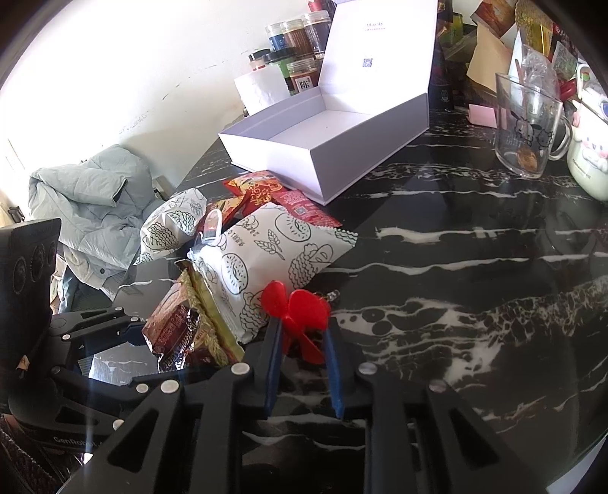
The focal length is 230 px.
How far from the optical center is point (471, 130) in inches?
9.40

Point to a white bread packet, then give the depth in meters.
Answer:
[273, 251], 0.140 meters

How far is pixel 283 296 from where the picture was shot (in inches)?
4.89

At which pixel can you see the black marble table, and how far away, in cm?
(455, 266), 14.1 cm

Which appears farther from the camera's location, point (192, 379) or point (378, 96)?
point (378, 96)

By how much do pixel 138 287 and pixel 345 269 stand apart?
24.4cm

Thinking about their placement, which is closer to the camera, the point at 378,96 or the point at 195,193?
the point at 195,193

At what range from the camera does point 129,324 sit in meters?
0.135

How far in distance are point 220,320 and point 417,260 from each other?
0.139m

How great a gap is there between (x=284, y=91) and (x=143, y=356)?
44.8cm

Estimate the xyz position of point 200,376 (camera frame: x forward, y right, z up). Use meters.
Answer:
(0.110, -0.056, -0.063)

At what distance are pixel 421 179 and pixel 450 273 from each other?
0.114 meters

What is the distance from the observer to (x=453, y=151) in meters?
0.218

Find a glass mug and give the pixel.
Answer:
[526,129]

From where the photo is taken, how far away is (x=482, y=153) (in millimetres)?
203

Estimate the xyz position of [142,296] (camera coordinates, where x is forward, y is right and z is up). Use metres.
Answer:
(0.224, -0.185, -0.039)

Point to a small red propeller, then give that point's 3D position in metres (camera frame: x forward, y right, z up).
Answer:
[298,314], at (0.116, -0.002, -0.026)

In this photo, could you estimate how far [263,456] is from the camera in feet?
0.340

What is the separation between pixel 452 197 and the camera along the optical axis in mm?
178

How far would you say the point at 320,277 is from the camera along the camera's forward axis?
170 millimetres

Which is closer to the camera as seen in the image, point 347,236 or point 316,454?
point 316,454
